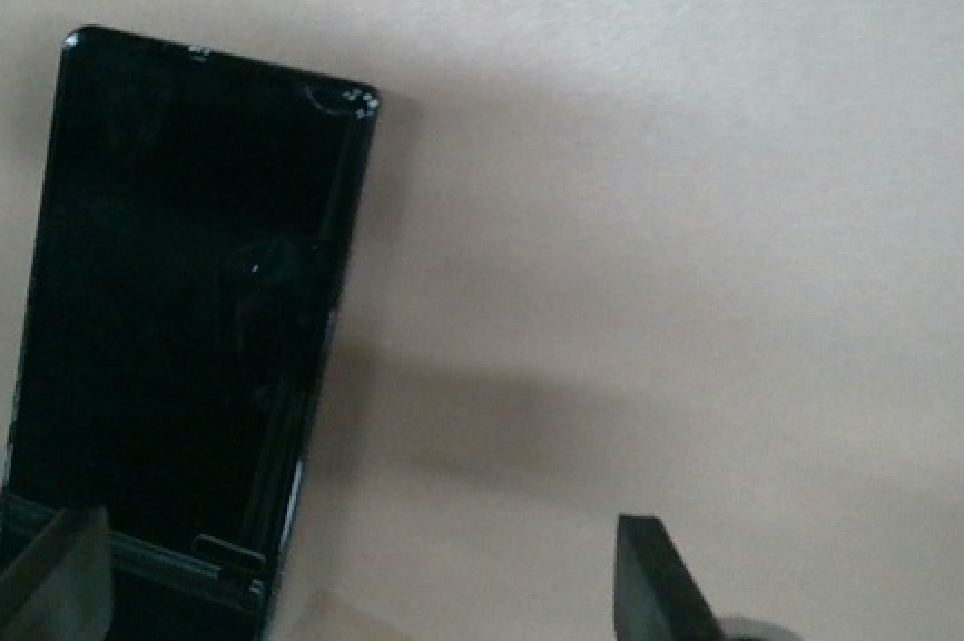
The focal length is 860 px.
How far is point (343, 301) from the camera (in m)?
0.210
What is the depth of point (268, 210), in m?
0.188
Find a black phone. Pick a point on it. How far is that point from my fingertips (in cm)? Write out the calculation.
Where the fingertips would meet: pixel (369, 533), depth: about 16.4 cm
Black phone: pixel (205, 170), depth: about 18.7 cm
Forward = object depth - fingertip depth = 18.7 - 16.4 = 2.3 cm
Right of the fingertips: about -3.7 cm
Down from the fingertips: about -7.0 cm
Distance = sqrt(forward^2 + right^2 + down^2) = sqrt(2.3^2 + (-3.7)^2 + (-7.0)^2) = 8.2 cm
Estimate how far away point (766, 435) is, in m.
0.213
